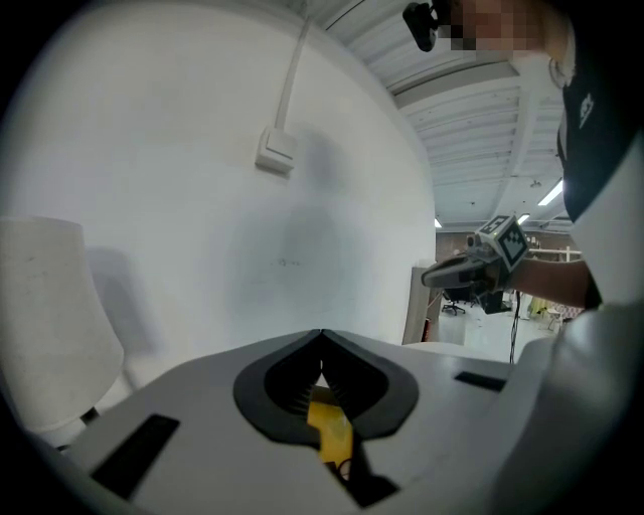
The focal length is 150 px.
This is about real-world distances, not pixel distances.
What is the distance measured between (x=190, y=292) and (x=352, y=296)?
1.607ft

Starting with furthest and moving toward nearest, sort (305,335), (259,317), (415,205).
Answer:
(415,205) > (259,317) > (305,335)

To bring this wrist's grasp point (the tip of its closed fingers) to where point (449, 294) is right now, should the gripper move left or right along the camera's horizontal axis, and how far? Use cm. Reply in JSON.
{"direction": "right", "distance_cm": 23.3}

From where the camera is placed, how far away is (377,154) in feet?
2.158

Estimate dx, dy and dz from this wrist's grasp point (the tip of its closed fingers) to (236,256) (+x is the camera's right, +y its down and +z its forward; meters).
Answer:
(-0.183, -0.052, 0.187)

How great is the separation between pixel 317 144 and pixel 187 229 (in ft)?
1.412

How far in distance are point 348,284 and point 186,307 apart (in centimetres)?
46.8

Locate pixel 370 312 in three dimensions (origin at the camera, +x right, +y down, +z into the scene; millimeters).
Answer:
(227, 252, 642)

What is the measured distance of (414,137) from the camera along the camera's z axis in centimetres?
119.0

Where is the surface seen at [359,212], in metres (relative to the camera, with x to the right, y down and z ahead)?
(0.151, -0.167, 0.558)

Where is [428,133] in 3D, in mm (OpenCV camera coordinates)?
(1325, -1516, 1320)

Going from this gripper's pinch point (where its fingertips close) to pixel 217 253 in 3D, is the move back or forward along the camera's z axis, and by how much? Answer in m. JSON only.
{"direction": "forward", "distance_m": 0.162}

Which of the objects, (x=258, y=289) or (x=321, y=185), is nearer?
(x=258, y=289)

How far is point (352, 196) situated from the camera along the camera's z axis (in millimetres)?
528

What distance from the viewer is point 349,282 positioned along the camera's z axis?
533 mm

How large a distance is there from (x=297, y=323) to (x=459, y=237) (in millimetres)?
6299

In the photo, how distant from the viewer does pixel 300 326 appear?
403mm

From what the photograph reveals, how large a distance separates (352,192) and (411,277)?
0.796m

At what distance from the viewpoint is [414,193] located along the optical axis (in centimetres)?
101.9

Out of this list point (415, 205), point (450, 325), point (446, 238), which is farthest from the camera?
point (446, 238)

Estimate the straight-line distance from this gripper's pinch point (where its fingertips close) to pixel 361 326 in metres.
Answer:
0.576

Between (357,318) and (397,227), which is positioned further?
(397,227)

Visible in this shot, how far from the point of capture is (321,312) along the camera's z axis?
45.3 cm

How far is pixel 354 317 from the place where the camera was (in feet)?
1.852

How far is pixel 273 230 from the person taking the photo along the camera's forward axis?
1.138 feet

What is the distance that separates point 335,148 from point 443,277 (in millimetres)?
511

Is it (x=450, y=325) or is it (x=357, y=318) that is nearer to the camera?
(x=357, y=318)
